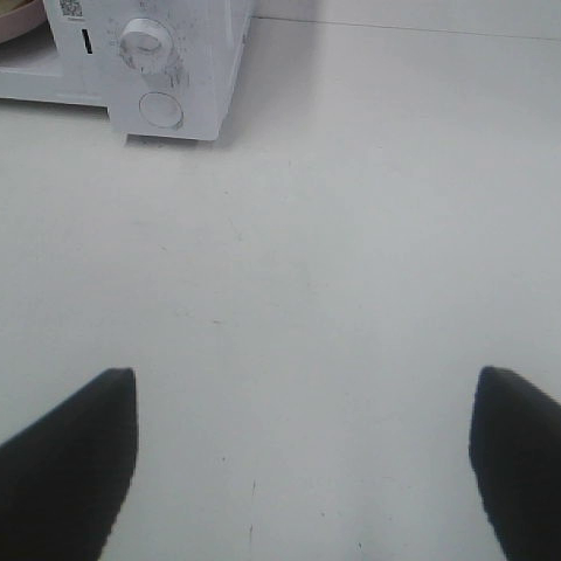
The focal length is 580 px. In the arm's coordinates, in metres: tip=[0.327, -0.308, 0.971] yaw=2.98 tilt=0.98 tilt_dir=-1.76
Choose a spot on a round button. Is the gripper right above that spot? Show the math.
Round button: at (160, 108)
Going straight down, the gripper lands: below the picture
Offset right in the picture ≈ -0.105 m
Offset up in the picture ≈ 0.344 m
Picture right, in the arm's axes = (cos(yaw), sin(yaw)) = (cos(2.98), sin(2.98)) = (-0.987, 0.161)
Picture up, in the arm's axes = (-sin(yaw), cos(yaw)) = (-0.161, -0.987)
Move = offset right · picture right + offset up · picture up = -0.105 · (-0.987, 0.161) + 0.344 · (-0.161, -0.987) = (0.048, -0.356) m
Target = tip + move = (0.327, -0.308) + (0.048, -0.356) = (0.375, -0.664) m
Distance to move = √(0.048² + (-0.356)²) = 0.359 m
Lined up (within 0.02 m)? 0.359 ≥ 0.02, so no
